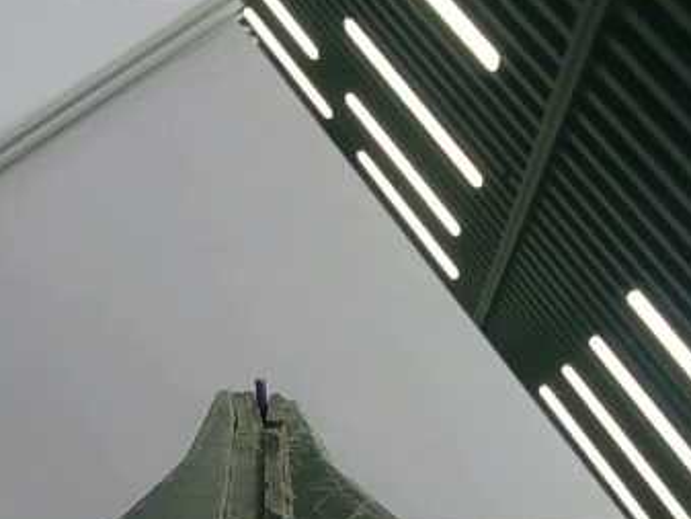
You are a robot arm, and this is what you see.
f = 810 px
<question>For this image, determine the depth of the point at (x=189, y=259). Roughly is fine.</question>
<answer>95 cm</answer>
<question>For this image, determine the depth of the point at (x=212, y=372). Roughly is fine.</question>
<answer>90 cm</answer>
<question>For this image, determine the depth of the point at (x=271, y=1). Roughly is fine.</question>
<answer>417 cm</answer>
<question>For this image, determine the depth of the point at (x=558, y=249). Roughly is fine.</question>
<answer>320 cm</answer>
